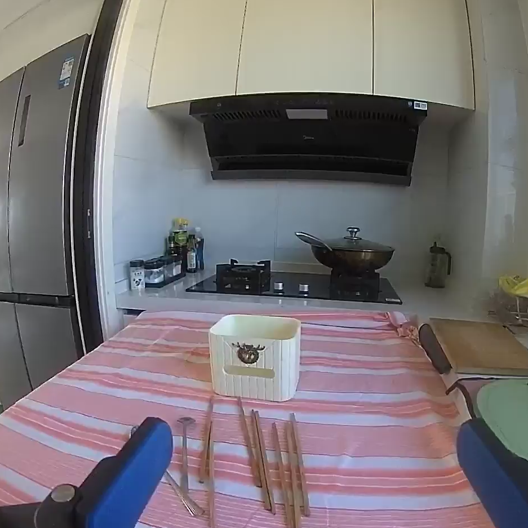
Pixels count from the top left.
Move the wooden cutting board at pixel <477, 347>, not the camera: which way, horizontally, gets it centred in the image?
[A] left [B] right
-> [A]
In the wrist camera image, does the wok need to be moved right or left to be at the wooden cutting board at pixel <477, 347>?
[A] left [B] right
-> [B]
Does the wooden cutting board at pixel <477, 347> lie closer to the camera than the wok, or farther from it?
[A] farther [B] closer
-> [B]
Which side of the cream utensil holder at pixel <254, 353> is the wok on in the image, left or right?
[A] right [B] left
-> [A]
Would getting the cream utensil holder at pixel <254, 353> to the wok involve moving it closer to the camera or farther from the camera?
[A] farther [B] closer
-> [A]
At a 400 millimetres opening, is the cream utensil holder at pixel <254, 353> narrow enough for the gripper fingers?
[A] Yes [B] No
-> [A]
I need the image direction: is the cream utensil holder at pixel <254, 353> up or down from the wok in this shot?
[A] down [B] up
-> [A]
